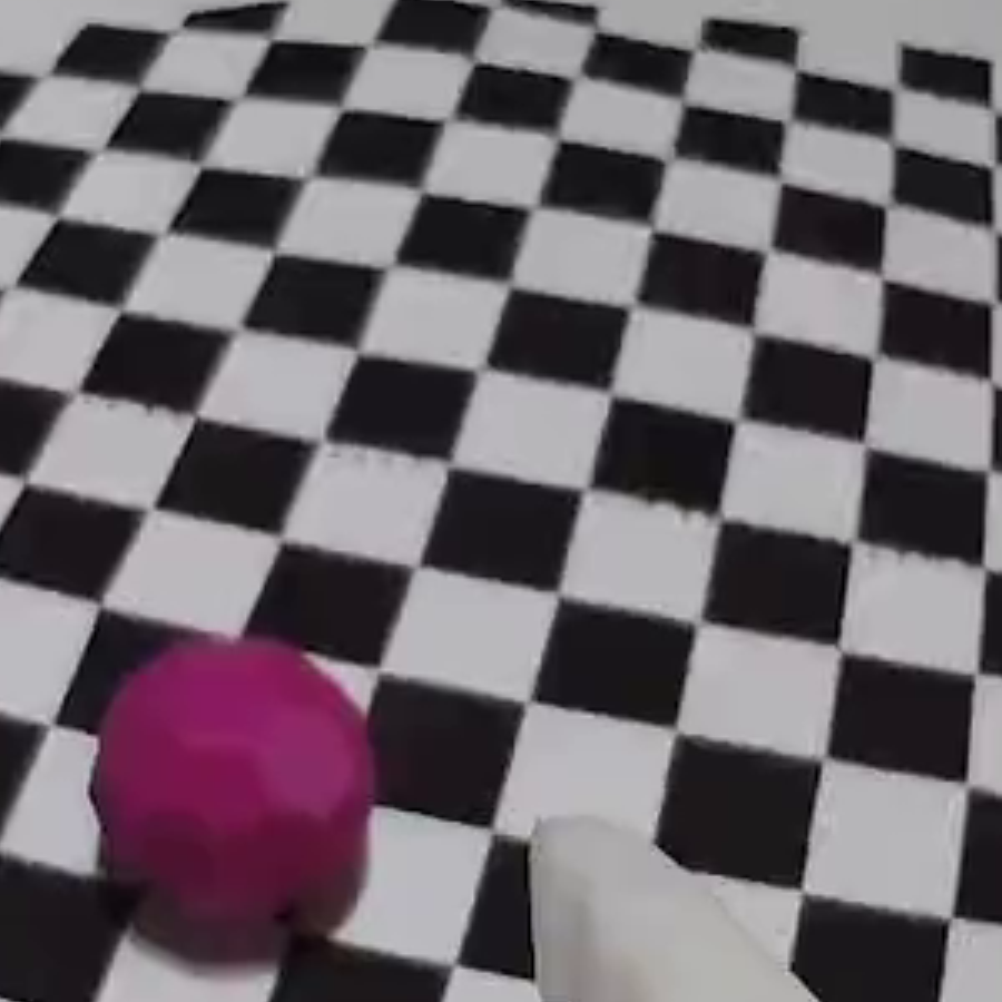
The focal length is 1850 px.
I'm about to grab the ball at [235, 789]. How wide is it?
3.2 cm.
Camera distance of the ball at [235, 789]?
20.2 cm.
